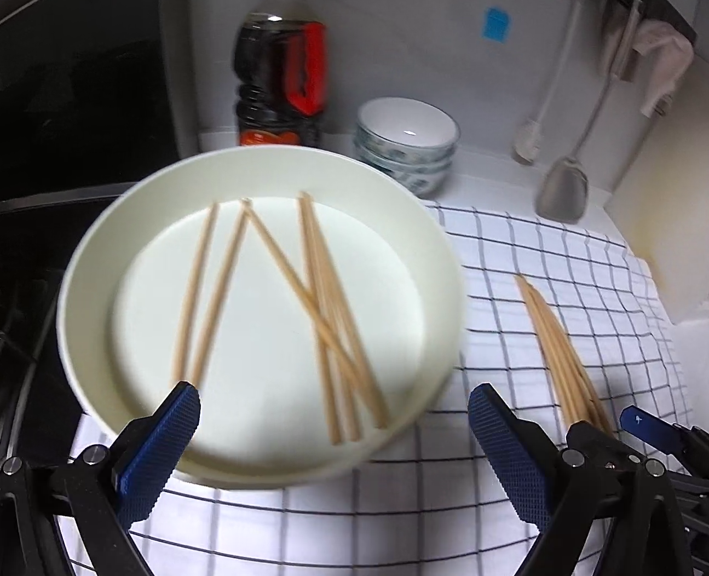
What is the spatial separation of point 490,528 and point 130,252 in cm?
37.0

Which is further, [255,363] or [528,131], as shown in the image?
[528,131]

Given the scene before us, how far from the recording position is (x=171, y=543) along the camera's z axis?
0.147m

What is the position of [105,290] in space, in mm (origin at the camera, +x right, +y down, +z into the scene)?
(-201, 1, 218)

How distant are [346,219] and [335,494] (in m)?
0.238

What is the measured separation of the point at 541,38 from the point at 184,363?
0.529 meters

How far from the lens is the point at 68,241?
0.945 feet

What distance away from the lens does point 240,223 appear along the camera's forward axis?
0.295 meters

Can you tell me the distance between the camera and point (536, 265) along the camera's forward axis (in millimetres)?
359

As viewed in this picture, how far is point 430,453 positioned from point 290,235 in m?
0.217

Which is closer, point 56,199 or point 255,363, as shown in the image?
point 255,363

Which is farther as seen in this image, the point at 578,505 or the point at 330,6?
the point at 330,6

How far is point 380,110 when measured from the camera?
1.153ft

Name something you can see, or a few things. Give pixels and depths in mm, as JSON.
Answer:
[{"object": "dark sauce bottle", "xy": [283, 73], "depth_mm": 264}, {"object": "checked cloth", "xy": [390, 539], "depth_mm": 177}, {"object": "white plate", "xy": [86, 309], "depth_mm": 187}, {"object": "grey spatula", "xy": [562, 194], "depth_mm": 386}]

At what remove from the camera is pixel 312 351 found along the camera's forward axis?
0.762 ft

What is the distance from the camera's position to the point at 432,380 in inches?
7.57

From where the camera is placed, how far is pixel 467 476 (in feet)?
0.696

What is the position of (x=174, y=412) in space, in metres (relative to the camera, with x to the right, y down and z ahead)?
(-0.053, 0.037, 0.084)
